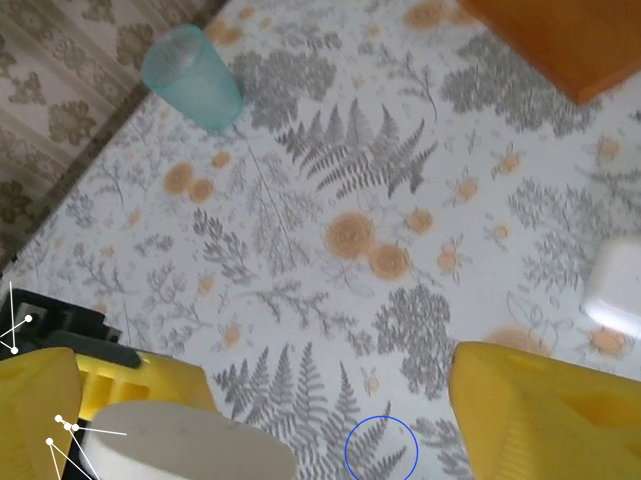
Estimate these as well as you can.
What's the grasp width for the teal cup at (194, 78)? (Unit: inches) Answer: 2.7 in.
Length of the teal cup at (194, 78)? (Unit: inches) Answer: 4.5 in.
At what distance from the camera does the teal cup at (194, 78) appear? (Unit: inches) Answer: 17.9 in.
